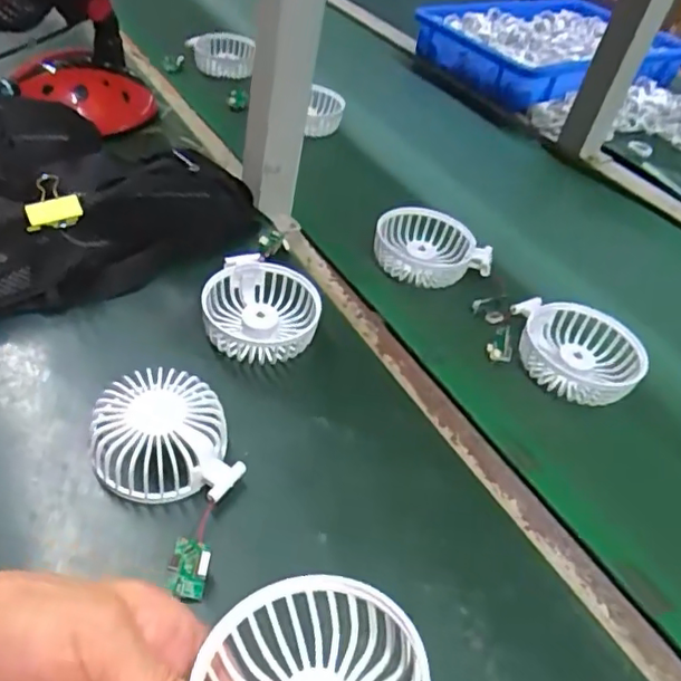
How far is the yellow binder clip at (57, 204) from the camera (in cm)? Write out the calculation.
Endpoints: (23, 208), (83, 208)
True span ≈ 4.7 cm
Span in pixels = 83 − 23 = 60 px
Focal length ≈ 650 px
Depth = focal length × true span ÷ span in pixels = 650 × 4.7 ÷ 60 = 50.9 cm
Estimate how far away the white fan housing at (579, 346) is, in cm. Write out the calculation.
Endpoints: (510, 309), (645, 376)
True span ≈ 12.0 cm
Span in pixels = √((645 − 510)² + (376 − 309)²) = 151 px
Depth = focal length × true span ÷ span in pixels = 650 × 12.0 ÷ 151 = 51.7 cm
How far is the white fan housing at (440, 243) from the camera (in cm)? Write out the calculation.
Endpoints: (374, 235), (492, 264)
True span ≈ 11.3 cm
Span in pixels = √((492 − 374)² + (264 − 235)²) = 122 px
Depth = focal length × true span ÷ span in pixels = 650 × 11.3 ÷ 122 = 60.2 cm
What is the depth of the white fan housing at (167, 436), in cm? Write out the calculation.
Endpoints: (92, 464), (244, 464)
True span ≈ 9.8 cm
Span in pixels = 244 − 92 = 152 px
Depth = focal length × true span ÷ span in pixels = 650 × 9.8 ÷ 152 = 41.9 cm
